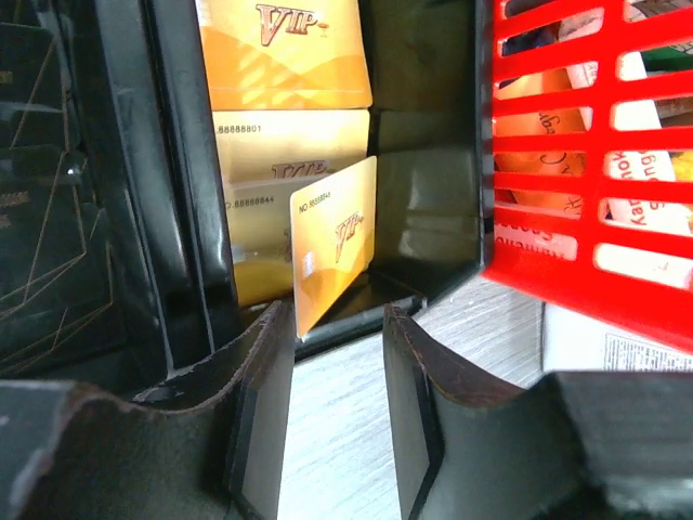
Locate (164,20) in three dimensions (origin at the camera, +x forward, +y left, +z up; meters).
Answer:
(0.090, 0.039, 0.052)

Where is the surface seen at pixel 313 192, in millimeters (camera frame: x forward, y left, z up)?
(155, 12, 25)

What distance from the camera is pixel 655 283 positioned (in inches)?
5.19

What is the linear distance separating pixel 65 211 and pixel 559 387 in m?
0.154

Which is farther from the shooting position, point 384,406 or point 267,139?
point 384,406

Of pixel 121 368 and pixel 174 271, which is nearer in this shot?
pixel 174 271

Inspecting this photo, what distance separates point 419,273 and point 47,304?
0.149 m

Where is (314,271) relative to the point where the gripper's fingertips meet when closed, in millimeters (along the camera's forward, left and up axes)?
(17, 10, 15)

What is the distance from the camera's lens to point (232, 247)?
6.87 inches

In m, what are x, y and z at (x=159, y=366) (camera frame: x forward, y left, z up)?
(0.107, 0.047, -0.026)

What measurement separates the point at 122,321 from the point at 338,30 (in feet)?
0.485

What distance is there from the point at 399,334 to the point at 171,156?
0.070 metres

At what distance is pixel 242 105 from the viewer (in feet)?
0.540

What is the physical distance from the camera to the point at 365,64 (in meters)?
0.194

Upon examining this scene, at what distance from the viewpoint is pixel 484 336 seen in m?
0.314

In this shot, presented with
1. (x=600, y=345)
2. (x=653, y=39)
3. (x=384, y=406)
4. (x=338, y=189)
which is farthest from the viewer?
(x=600, y=345)

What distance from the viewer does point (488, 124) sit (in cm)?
16.4

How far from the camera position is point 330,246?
0.576ft

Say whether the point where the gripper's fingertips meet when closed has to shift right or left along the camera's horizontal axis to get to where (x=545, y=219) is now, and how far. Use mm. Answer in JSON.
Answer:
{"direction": "right", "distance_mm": 77}

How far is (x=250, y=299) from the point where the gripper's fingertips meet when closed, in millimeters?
50

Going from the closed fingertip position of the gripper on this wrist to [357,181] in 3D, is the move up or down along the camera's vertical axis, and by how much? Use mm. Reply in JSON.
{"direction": "up", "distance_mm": 54}

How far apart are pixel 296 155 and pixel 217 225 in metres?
0.087

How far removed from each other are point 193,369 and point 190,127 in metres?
0.054

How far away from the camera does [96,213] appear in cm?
14.4

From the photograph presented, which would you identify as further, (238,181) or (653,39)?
(238,181)

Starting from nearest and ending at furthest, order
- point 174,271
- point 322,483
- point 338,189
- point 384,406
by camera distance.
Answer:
1. point 174,271
2. point 338,189
3. point 322,483
4. point 384,406

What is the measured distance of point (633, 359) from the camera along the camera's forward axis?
30.0cm
